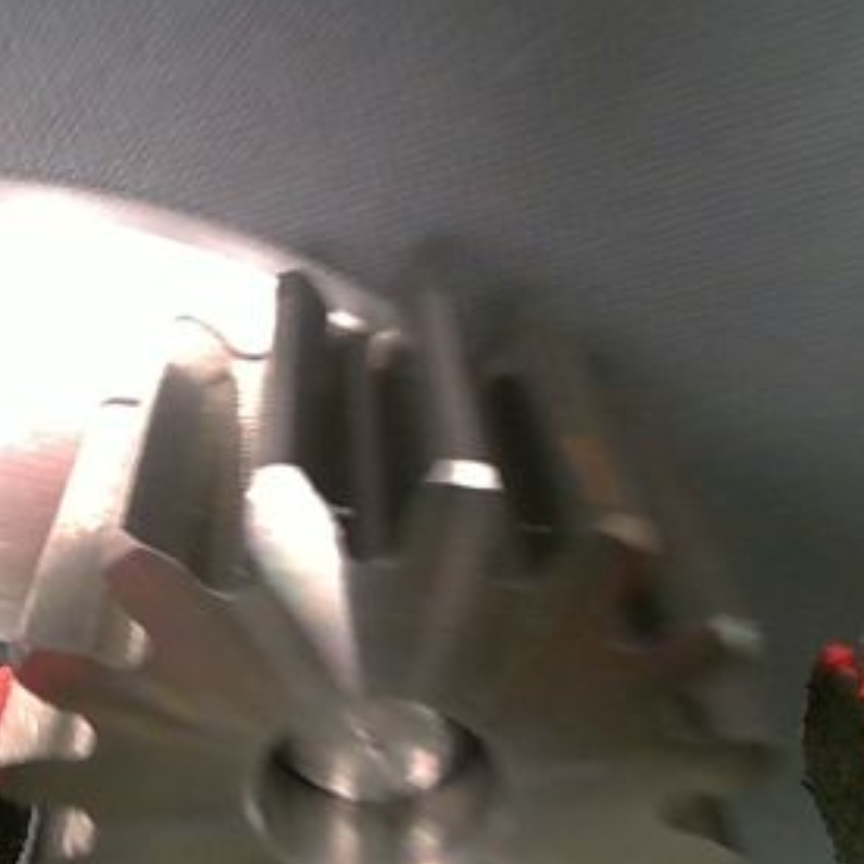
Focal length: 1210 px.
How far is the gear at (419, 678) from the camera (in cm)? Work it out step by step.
Physical span ≈ 4.8 cm
Edges: (50, 555), (739, 785)
Span in pixels = √((739 - 50)² + (785 - 555)²) = 726 px
Distance from the camera = focal length × physical span / span in pixels = 1210 × 4.8 / 726 = 8.0 cm
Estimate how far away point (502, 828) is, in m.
0.081
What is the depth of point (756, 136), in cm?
9.7
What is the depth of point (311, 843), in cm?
8.2
